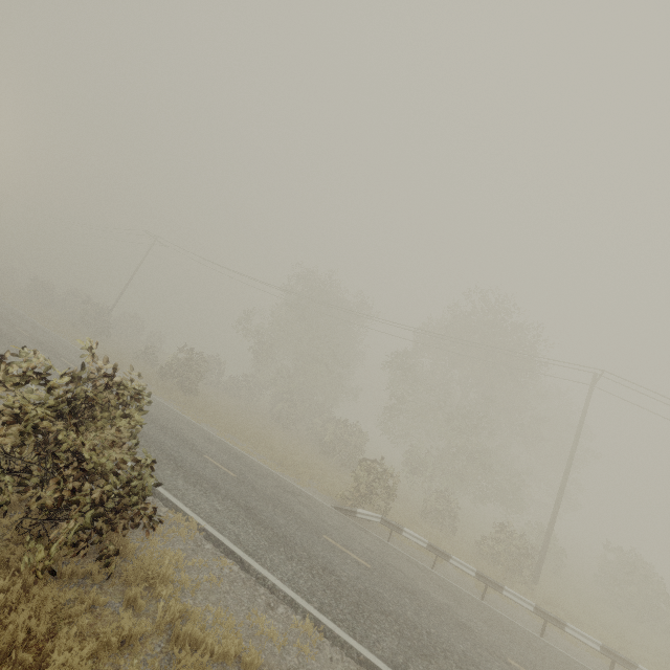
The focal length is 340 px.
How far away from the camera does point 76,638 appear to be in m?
4.85

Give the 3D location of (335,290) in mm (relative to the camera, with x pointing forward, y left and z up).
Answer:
(34562, -54, 4590)

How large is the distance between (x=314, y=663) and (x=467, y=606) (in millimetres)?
7257

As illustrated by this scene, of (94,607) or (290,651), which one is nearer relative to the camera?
(94,607)

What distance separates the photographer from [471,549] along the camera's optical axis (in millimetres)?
18219

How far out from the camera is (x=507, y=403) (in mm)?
29609

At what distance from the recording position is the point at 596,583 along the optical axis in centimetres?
2309

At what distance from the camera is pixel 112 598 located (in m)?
5.77

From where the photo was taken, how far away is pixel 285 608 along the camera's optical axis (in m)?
7.39

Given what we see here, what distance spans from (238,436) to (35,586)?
1582 cm

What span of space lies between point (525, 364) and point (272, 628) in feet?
84.1

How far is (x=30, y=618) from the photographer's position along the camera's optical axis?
14.7 feet

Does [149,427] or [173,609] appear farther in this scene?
[149,427]

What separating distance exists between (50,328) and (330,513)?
2851 cm

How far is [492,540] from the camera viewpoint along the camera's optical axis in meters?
16.9

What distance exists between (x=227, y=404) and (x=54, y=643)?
24.0 m

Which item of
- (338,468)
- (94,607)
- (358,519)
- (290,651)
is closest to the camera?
(94,607)

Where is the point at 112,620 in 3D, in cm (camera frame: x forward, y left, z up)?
(540, 359, -460)

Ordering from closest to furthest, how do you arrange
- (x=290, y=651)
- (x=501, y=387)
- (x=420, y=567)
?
(x=290, y=651) < (x=420, y=567) < (x=501, y=387)

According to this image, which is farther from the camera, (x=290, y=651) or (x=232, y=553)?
(x=232, y=553)

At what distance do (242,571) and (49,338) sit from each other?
23.1 meters
